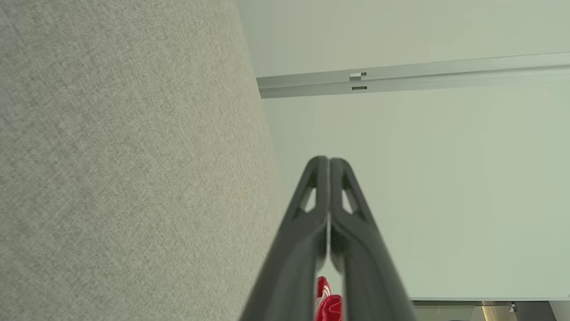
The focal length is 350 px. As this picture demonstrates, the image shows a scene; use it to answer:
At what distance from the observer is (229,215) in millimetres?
307

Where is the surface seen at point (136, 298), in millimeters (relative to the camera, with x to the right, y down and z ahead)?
(-81, 76, 197)

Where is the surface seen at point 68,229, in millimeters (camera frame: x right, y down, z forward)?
(-94, 30, 158)

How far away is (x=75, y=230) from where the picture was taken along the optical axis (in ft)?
0.529

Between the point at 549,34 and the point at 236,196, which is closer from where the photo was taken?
the point at 236,196

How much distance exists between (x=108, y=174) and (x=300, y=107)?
0.655 m

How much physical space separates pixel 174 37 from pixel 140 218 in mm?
119

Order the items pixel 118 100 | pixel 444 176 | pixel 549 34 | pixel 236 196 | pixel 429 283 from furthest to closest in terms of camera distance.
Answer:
1. pixel 429 283
2. pixel 444 176
3. pixel 549 34
4. pixel 236 196
5. pixel 118 100

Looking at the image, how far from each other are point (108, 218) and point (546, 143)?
0.924m

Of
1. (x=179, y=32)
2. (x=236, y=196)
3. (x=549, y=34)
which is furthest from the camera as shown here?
(x=549, y=34)

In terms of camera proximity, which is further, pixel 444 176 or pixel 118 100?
pixel 444 176

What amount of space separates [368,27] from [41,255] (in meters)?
0.643

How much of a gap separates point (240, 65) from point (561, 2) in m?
0.618

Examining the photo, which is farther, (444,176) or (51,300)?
(444,176)

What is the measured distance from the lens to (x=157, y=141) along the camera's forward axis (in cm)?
21.6

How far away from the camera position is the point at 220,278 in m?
0.288

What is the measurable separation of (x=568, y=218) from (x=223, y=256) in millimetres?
1050

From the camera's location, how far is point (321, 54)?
2.318 ft

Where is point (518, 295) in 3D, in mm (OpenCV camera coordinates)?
(842, 489, 1169)

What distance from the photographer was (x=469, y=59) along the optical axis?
0.663 meters

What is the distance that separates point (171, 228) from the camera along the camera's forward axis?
22.7 cm

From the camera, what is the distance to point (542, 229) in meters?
0.943

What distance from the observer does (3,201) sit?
132 mm
